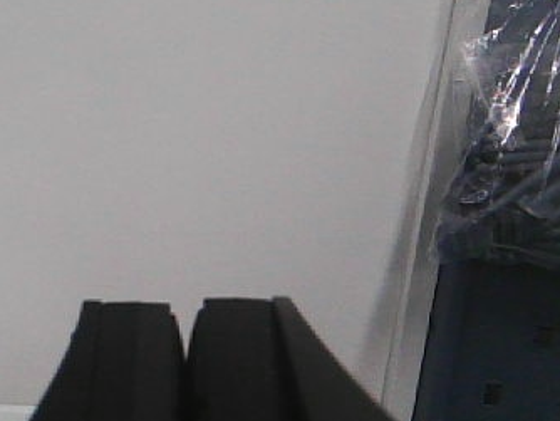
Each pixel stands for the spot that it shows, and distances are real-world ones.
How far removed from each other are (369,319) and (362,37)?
0.25 m

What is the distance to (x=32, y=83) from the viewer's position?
664mm

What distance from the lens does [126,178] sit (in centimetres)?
69.9

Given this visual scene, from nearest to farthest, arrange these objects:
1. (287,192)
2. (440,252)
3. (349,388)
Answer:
1. (349,388)
2. (440,252)
3. (287,192)

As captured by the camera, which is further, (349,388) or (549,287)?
(549,287)

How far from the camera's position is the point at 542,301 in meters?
0.76

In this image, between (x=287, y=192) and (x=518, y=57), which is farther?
(x=287, y=192)

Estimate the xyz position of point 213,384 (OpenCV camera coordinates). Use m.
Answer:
(-0.008, 0.020, 0.096)

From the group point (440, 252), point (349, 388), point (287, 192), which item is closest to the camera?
point (349, 388)

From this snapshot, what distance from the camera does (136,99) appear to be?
0.68m

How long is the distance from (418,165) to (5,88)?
36.1 centimetres

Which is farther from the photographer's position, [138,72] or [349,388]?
[138,72]

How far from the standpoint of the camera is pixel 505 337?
30.13 inches

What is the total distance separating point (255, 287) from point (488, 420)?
237 millimetres

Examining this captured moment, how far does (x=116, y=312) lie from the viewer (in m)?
0.11

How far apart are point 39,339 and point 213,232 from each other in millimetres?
180

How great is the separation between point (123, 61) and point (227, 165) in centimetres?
12.6

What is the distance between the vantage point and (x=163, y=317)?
4.22 inches

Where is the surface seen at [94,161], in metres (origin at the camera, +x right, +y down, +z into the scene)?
(-0.157, -0.040, 0.690)

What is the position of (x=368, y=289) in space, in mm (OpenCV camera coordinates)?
(77, 70, 764)

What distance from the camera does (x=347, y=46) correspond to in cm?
70.4

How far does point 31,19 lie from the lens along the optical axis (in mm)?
651

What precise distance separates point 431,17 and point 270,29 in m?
0.14
